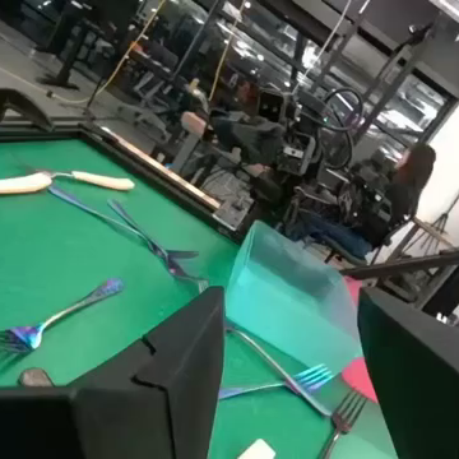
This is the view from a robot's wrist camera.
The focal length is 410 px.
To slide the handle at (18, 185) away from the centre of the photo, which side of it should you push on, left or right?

Right

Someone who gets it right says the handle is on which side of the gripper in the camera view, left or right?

Left

